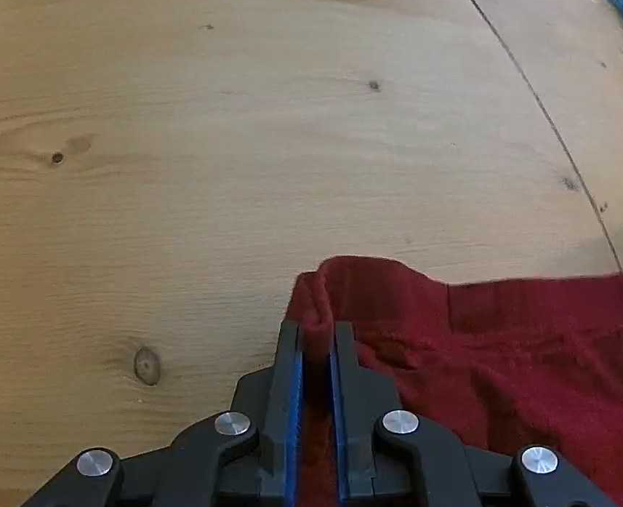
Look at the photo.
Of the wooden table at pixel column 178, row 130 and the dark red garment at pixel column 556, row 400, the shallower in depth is the dark red garment.
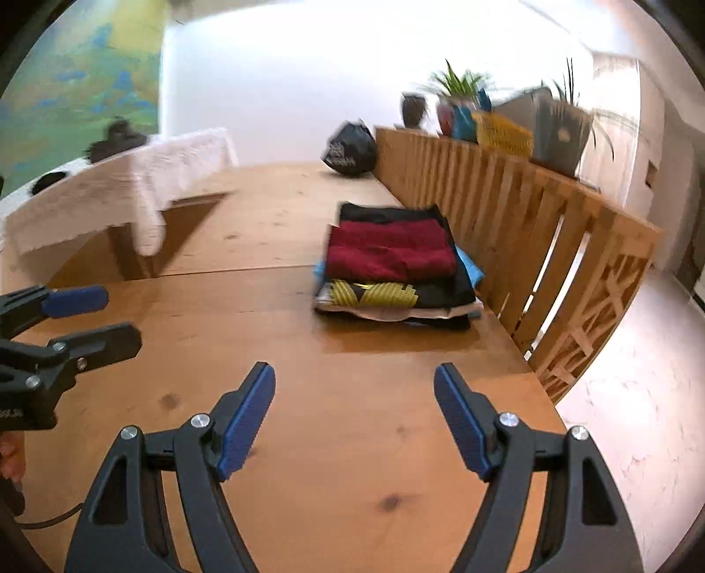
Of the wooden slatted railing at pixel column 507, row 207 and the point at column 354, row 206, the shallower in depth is the wooden slatted railing at pixel column 507, row 207.
